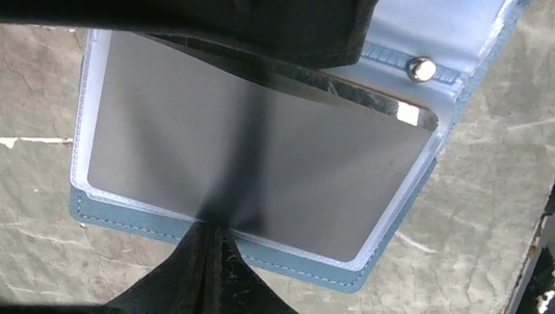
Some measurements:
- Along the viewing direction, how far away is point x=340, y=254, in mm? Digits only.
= 145
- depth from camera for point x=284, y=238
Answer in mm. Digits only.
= 141
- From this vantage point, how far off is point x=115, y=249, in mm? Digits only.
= 157
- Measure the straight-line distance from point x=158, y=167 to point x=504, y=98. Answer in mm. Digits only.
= 99
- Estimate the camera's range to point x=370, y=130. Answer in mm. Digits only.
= 122
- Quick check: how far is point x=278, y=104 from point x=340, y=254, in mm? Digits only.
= 56
